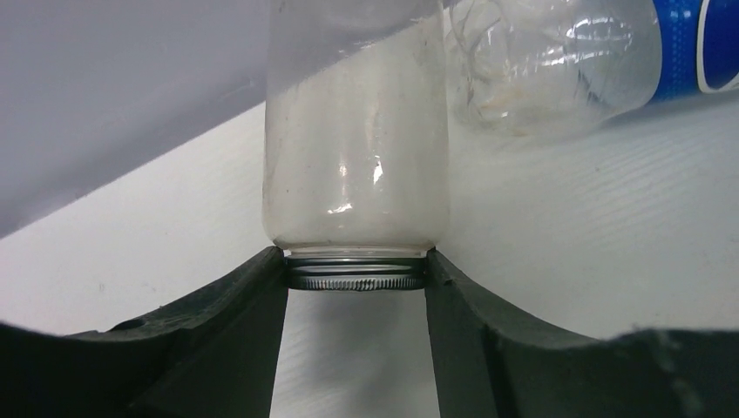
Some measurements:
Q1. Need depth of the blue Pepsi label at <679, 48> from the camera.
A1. 4.9 inches

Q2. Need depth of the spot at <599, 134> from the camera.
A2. 6.7 inches

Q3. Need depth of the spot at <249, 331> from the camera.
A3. 3.9 inches

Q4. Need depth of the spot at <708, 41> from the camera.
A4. 4.9 inches

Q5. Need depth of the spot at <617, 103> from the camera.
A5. 5.9 inches

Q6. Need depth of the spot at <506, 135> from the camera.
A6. 7.0 inches

